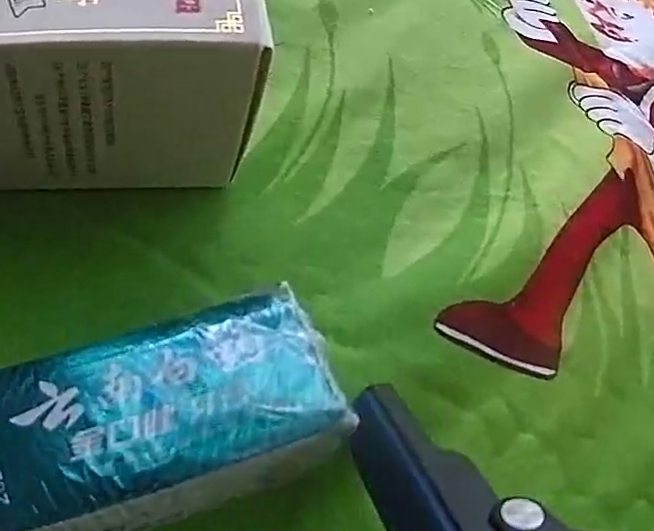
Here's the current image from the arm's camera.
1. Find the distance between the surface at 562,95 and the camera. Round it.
20 cm
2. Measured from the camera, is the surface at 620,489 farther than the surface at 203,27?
yep
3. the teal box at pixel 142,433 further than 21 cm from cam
nope
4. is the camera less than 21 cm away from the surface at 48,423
yep
